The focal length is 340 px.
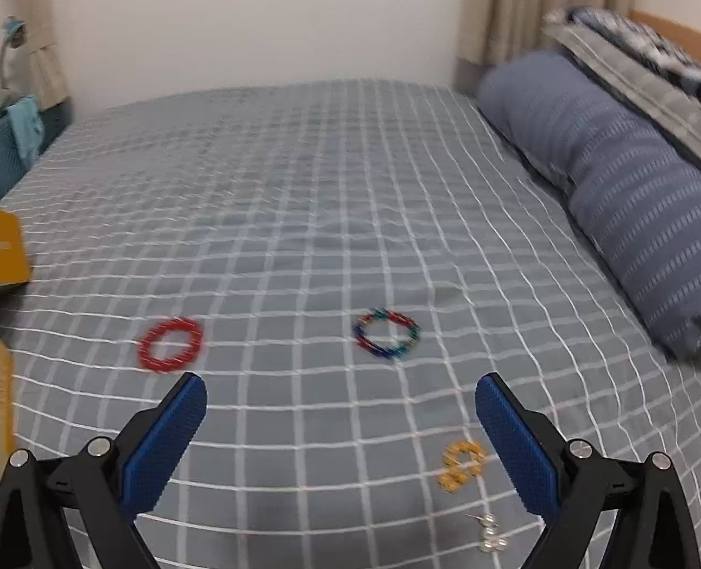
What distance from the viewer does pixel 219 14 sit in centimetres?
73.1

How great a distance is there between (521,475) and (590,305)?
0.405 m

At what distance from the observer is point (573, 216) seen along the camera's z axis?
52.8 cm

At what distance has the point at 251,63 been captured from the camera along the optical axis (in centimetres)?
86.8

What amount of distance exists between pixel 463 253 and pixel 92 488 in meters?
0.467

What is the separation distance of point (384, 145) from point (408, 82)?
1.439ft

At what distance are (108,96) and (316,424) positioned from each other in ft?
4.334

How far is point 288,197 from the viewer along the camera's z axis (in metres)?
0.545

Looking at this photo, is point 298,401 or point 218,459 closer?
point 218,459

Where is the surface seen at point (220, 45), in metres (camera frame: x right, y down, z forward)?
(-0.411, -0.766, 0.810)

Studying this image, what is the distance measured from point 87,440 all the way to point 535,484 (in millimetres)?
355

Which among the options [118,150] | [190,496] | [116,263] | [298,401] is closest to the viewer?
[190,496]

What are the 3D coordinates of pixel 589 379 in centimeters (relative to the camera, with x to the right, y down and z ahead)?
(25.9, 10.2, 28.4)

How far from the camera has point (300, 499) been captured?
0.218 metres

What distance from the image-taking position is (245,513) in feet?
0.671

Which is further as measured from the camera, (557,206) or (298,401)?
(557,206)

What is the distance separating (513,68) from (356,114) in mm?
446

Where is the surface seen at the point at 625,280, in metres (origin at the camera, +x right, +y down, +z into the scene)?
(0.405, -0.007, 0.370)

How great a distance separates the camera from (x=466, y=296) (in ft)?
1.264

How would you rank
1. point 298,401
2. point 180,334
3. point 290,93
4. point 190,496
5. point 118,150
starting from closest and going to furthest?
1. point 190,496
2. point 298,401
3. point 180,334
4. point 118,150
5. point 290,93

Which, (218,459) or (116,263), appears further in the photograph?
(116,263)

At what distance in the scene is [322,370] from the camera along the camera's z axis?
305mm

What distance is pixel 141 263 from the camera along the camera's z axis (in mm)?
408
